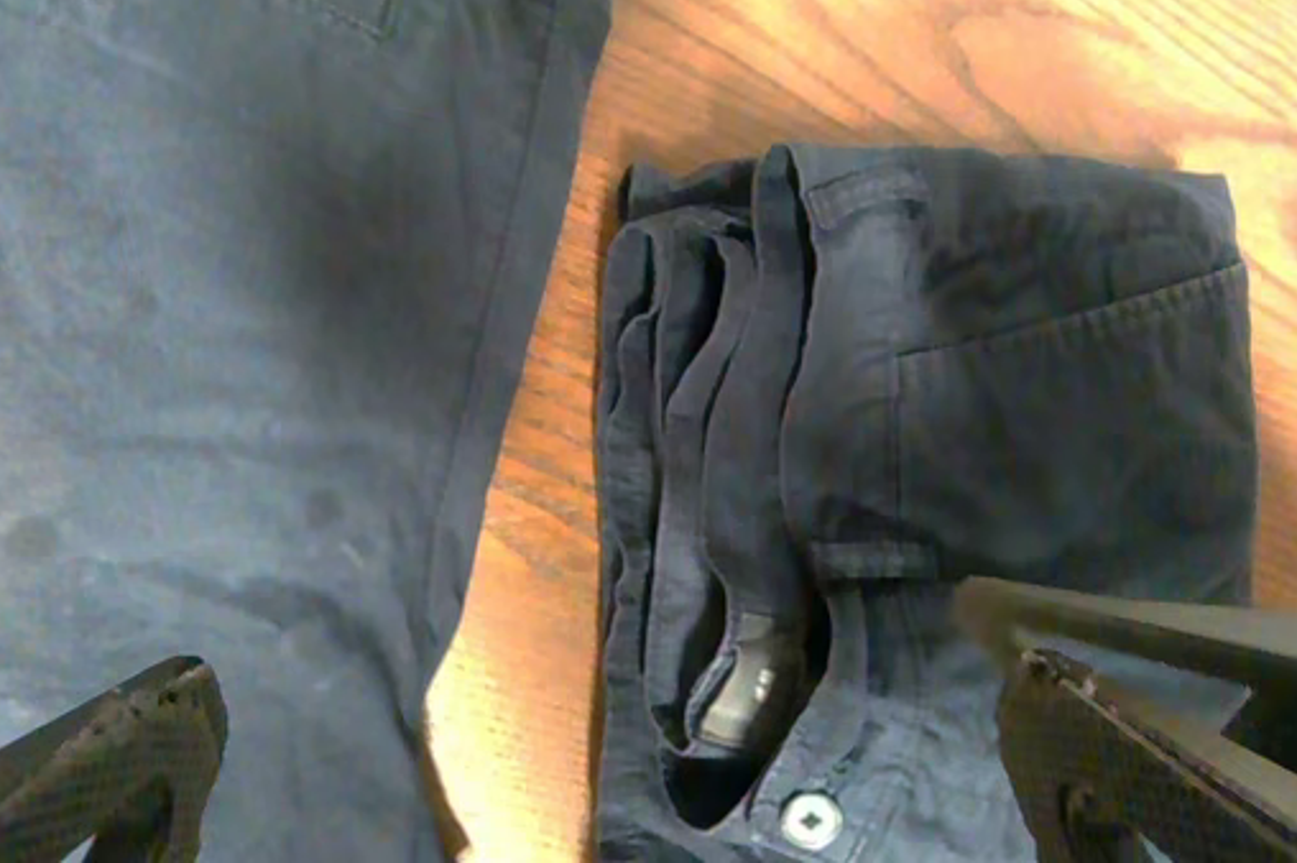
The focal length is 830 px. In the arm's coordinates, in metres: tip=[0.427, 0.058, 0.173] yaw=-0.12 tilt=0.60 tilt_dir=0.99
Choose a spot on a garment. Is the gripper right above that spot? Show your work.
Garment: at (928, 394)
Going straight down, the gripper lands at: (452, 548)
Gap right in the picture ≈ 0.135 m
Gap up in the picture ≈ 0.049 m
Picture right, in the arm's axes = (cos(yaw), sin(yaw)) = (cos(-0.12), sin(-0.12)) = (0.993, -0.120)
Picture up, in the arm's axes = (-sin(yaw), cos(yaw)) = (0.120, 0.993)
Move = gap right × picture right + gap up × picture up = 0.135 × (0.993, -0.120) + 0.049 × (0.120, 0.993) = (0.140, 0.032) m
Goal = tip + move = (0.427, 0.058) + (0.140, 0.032) = (0.567, 0.090) m
Distance to move = √(0.140² + 0.032²) = 0.144 m
Lined up (within 0.02 m)? 0.144 ≥ 0.02, so no
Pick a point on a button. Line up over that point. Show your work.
Button: at (815, 820)
Going straight down, the gripper lands at: (452, 548)
Gap right in the picture ≈ 0.102 m
Gap up in the picture ≈ -0.077 m
Picture right, in the arm's axes = (cos(yaw), sin(yaw)) = (cos(-0.12), sin(-0.12)) = (0.993, -0.120)
Picture up, in the arm's axes = (-sin(yaw), cos(yaw)) = (0.120, 0.993)
Move = gap right × picture right + gap up × picture up = 0.102 × (0.993, -0.120) + (-0.077) × (0.120, 0.993) = (0.092, -0.089) m
Goal = tip + move = (0.427, 0.058) + (0.092, -0.089) = (0.519, -0.031) m
Distance to move = √(0.092² + (-0.089)²) = 0.128 m
Lined up before moving (within 0.02 m)? 0.128 ≥ 0.02, so no
